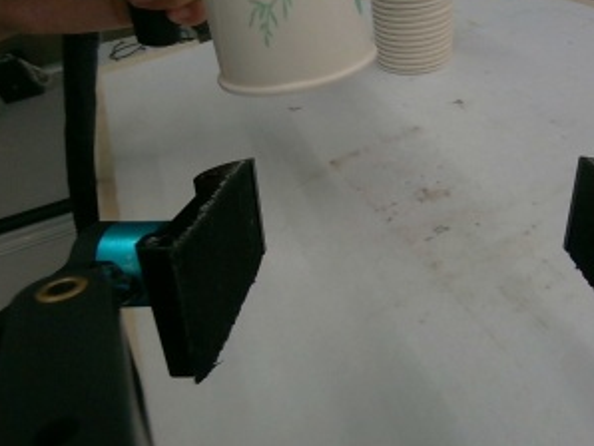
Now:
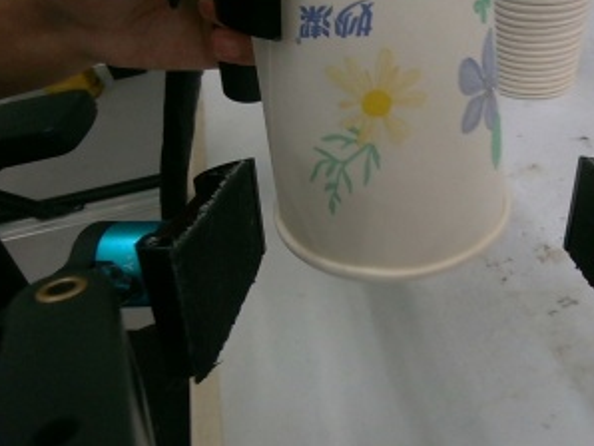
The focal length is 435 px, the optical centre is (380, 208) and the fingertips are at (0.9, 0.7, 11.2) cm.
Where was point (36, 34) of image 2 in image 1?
out of view
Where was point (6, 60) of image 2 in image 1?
out of view
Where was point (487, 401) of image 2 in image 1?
[375, 312]
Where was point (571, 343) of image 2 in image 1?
[443, 259]
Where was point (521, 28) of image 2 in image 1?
[395, 11]
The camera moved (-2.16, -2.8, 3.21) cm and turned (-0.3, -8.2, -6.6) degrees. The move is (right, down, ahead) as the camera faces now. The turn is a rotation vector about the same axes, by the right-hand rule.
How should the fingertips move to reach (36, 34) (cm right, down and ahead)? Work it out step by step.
In image 1: out of view, so can't triangulate
Depth ≈ 20.0 cm
Right of the camera ≈ -16.0 cm
Down from the camera ≈ -8.1 cm
From the fingertips = (right, down, depth) − fingertips = (-16.0, -8.1, 20.0) − (0.9, 0.7, 11.2) = (-16.9, -8.8, 8.8) cm
Between the fingers? no
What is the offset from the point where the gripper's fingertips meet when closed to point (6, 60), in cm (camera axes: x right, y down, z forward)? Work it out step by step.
In image 1: out of view, so can't triangulate
Depth ≈ 20.9 cm
Right of the camera ≈ -18.1 cm
Down from the camera ≈ -7.2 cm
From the fingertips = (right, down, depth) − fingertips = (-18.1, -7.2, 20.9) − (0.9, 0.7, 11.2) = (-19.0, -7.9, 9.7) cm
Between the fingers? no
